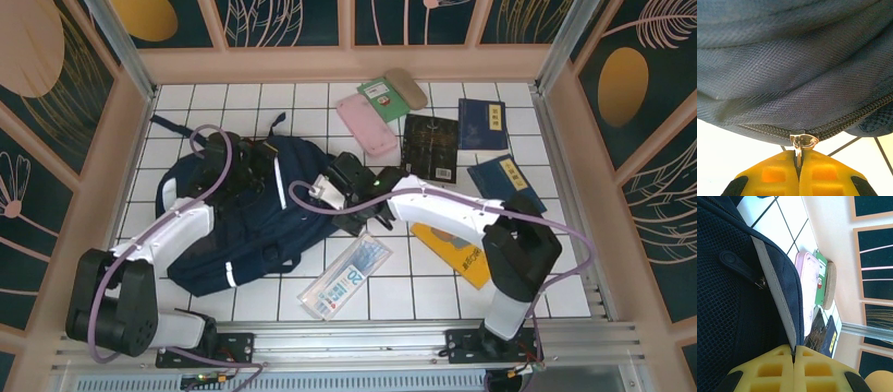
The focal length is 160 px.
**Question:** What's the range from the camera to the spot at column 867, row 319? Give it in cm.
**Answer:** 78.3 cm

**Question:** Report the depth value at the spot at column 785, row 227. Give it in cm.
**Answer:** 34.2 cm

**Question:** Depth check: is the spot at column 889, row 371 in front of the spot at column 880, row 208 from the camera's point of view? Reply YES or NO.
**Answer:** NO

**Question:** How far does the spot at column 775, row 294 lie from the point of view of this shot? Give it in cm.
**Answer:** 9.4 cm

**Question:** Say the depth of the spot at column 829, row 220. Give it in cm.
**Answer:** 43.8 cm

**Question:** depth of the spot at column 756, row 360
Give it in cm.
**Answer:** 7.2 cm

